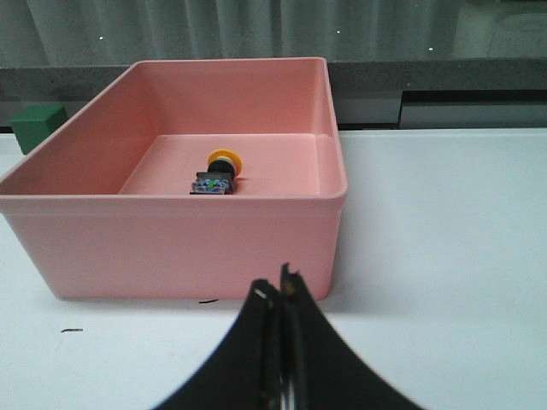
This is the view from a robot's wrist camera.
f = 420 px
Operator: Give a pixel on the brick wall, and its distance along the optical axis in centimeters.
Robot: not in frame
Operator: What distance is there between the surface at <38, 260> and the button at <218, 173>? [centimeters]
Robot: 17.8
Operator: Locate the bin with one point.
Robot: <172, 231>
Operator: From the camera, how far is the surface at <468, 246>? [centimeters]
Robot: 37.1
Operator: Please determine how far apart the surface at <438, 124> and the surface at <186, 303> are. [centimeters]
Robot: 42.9
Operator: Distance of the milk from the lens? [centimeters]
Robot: no milk in this image
